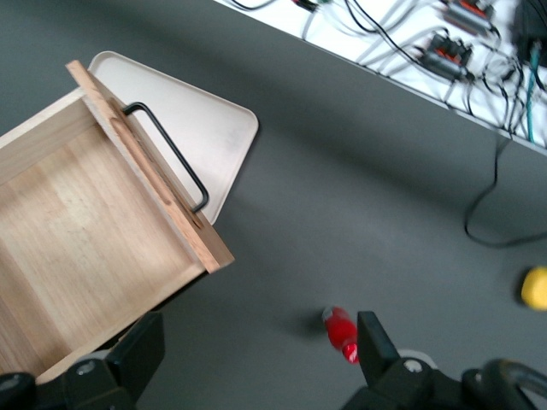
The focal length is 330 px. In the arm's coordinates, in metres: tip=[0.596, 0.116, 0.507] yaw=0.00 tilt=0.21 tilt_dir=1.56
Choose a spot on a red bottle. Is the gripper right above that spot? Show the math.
Red bottle: pixel (340, 326)
Spot straight below the gripper: (274, 251)
Offset right in the image ≈ 0.109 m
Offset up in the image ≈ -0.120 m
Image right, in the arm's axes = (cos(yaw), sin(yaw)) = (cos(0.00), sin(0.00)) = (1.000, 0.000)
Image up, in the arm's axes = (-sin(yaw), cos(yaw)) = (0.000, 1.000)
Move = offset right * image right + offset up * image up = 0.109 * (1.000, 0.000) + (-0.120) * (0.000, 1.000) = (0.109, -0.120) m
Goal = tip + move = (0.596, 0.116) + (0.109, -0.120) = (0.705, -0.004) m
Distance to move = sqrt(0.109^2 + (-0.120)^2) = 0.162 m
Lined up (within 0.02 m)? 0.162 >= 0.02, so no
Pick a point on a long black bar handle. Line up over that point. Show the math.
Long black bar handle: pixel (133, 107)
Spot straight below the gripper: (274, 251)
Offset right in the image ≈ -0.174 m
Offset up in the image ≈ 0.203 m
Image right, in the arm's axes = (cos(yaw), sin(yaw)) = (cos(0.00), sin(0.00)) = (1.000, 0.000)
Image up, in the arm's axes = (-sin(yaw), cos(yaw)) = (0.000, 1.000)
Move = offset right * image right + offset up * image up = -0.174 * (1.000, 0.000) + 0.203 * (0.000, 1.000) = (-0.174, 0.203) m
Goal = tip + move = (0.596, 0.116) + (-0.174, 0.203) = (0.422, 0.319) m
Distance to move = sqrt((-0.174)^2 + 0.203^2) = 0.267 m
Lined up already (within 0.02 m)? 0.267 >= 0.02, so no
